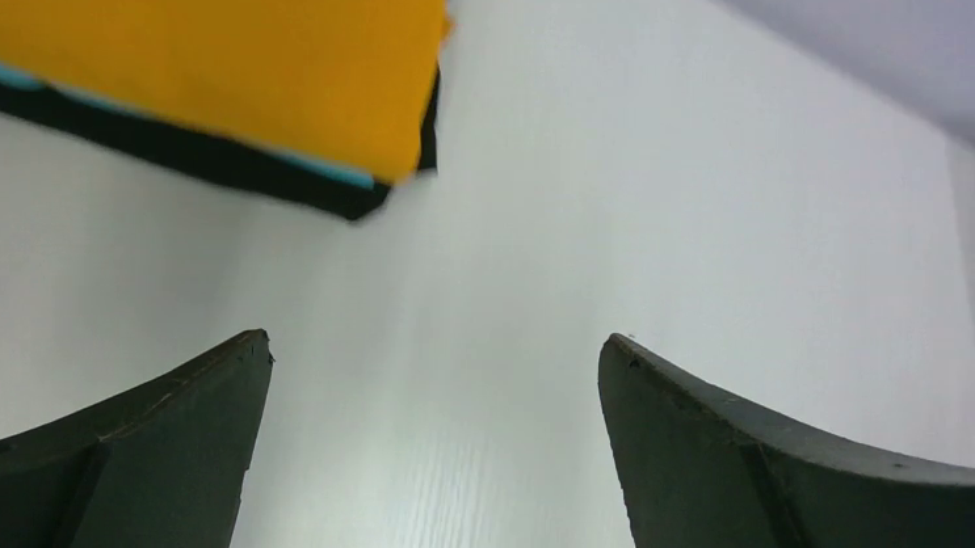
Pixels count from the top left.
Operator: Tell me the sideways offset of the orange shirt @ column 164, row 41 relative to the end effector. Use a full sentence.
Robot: Lining my fingers up with the orange shirt @ column 164, row 41 takes a sideways move of 12.3 centimetres to the left.
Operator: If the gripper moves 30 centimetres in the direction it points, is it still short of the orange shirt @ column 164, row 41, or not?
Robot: no
